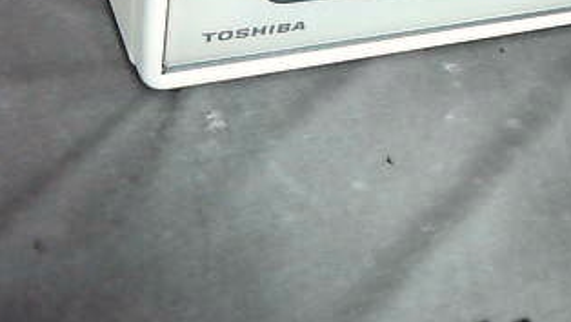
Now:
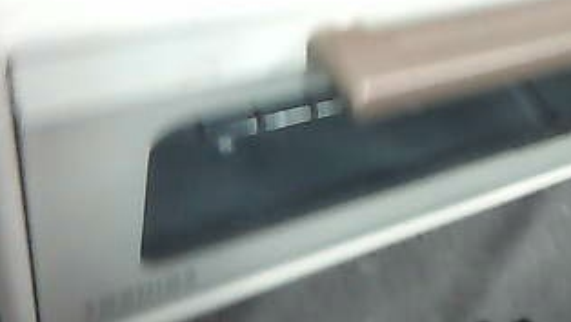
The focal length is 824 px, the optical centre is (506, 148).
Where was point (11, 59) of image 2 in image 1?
out of view
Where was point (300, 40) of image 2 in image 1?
out of view
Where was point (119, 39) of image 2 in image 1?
out of view
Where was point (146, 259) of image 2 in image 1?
out of view
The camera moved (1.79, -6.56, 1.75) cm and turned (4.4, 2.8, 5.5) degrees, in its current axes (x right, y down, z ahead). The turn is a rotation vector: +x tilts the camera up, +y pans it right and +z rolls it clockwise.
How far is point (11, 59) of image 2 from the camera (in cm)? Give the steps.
Match in image 1: out of view, so can't triangulate
Estimated depth ≈ 18.7 cm
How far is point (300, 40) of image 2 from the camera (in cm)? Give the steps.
Match in image 1: out of view, so can't triangulate
Estimated depth ≈ 23.5 cm
